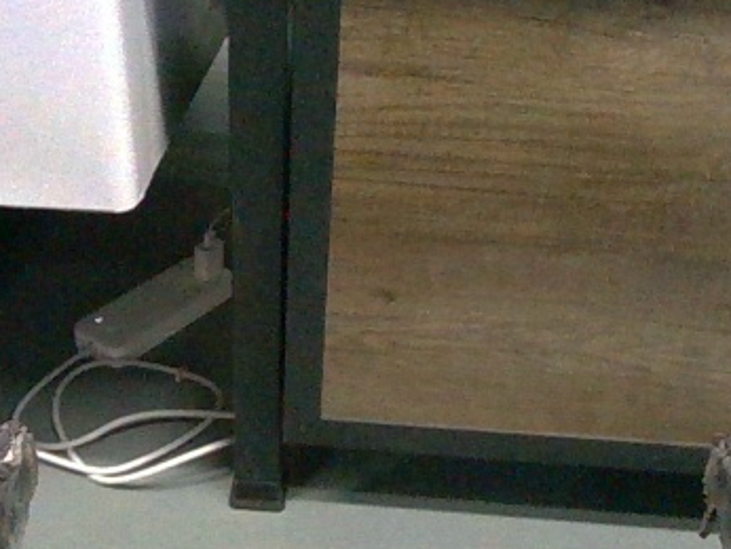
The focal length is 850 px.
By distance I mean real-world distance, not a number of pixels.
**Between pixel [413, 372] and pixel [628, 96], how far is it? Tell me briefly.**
approx 25.9 centimeters

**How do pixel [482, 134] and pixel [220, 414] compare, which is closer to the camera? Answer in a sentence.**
Pixel [482, 134] is nearer.

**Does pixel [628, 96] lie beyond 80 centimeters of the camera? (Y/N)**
N

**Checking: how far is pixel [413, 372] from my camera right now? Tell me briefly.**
66.5 centimeters.

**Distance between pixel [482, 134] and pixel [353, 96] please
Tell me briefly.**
Somewhere around 8.7 centimeters.

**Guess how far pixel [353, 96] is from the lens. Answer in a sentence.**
I'd say 54.6 centimeters.

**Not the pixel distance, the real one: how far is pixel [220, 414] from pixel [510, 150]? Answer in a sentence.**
That's roughly 41.2 centimeters.

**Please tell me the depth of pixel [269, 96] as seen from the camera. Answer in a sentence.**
I'd say 54.9 centimeters.

